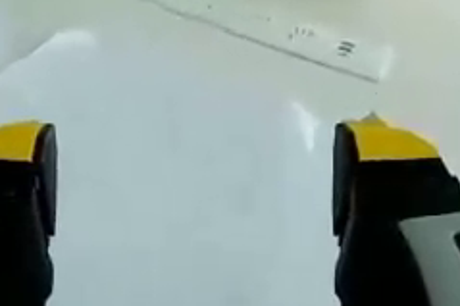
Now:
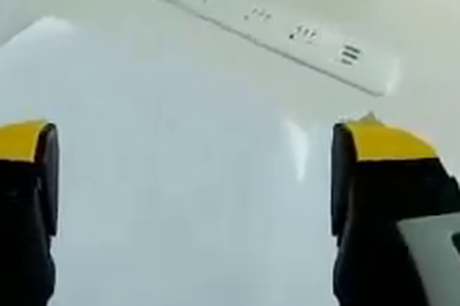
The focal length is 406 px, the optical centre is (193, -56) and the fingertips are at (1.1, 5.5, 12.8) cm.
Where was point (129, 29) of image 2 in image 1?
[140, 37]
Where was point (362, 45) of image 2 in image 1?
[356, 40]
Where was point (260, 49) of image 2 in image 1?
[261, 47]
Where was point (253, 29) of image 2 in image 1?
[253, 31]
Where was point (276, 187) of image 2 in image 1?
[281, 176]
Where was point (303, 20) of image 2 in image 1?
[299, 21]
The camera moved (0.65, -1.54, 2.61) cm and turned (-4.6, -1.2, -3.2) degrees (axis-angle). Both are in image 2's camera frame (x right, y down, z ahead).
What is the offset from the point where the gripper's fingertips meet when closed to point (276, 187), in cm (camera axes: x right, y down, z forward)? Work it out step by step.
Match in image 1: (281, 176)
Lens distortion: too large to triangulate
Depth ≈ 18.0 cm
Right of the camera ≈ 4.3 cm
Down from the camera ≈ 12.6 cm
From the fingertips = (right, down, depth) − fingertips = (4.3, 12.6, 18.0) − (1.1, 5.5, 12.8) = (3.2, 7.1, 5.2) cm
Between the fingers? no
